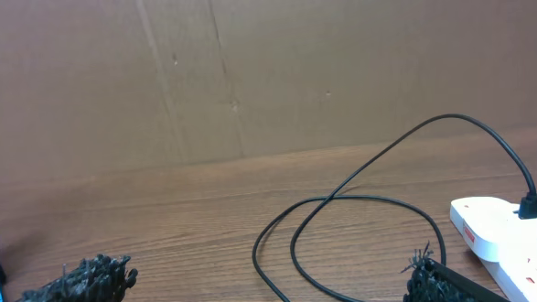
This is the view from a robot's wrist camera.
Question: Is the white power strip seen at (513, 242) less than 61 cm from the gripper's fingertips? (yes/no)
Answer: Yes

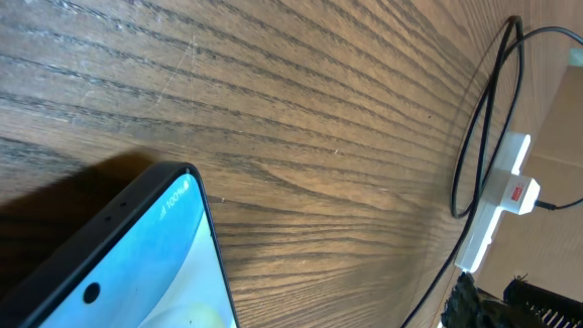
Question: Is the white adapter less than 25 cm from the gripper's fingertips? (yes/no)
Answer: No

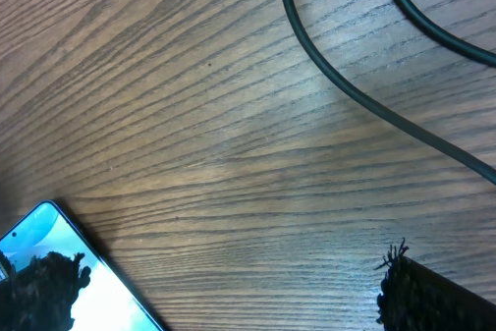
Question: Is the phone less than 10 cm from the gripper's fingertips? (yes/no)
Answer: No

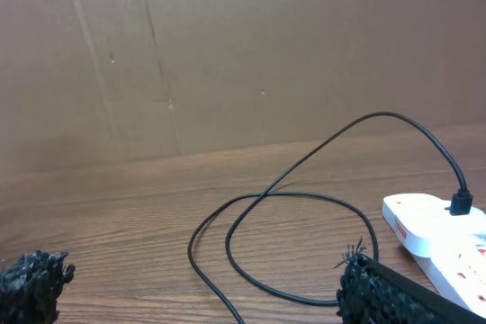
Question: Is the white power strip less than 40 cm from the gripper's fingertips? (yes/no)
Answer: Yes

